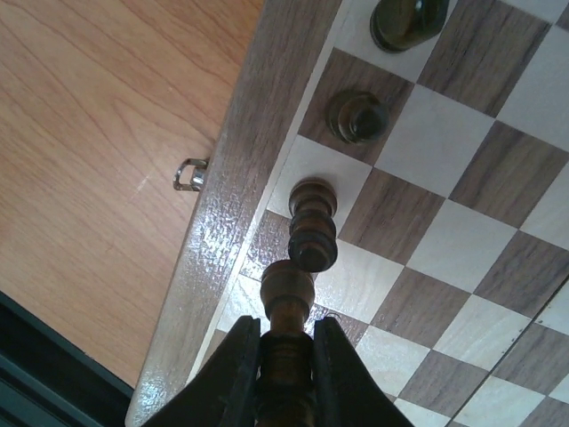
- less depth (point x=141, y=28 vs point x=555, y=71): point x=555, y=71
- closest to lens, point x=340, y=152 or point x=9, y=272: point x=340, y=152
- spatial distance point x=9, y=272 to point x=175, y=294 (m): 0.102
- sensor-to-point x=519, y=180 distance (m): 0.122
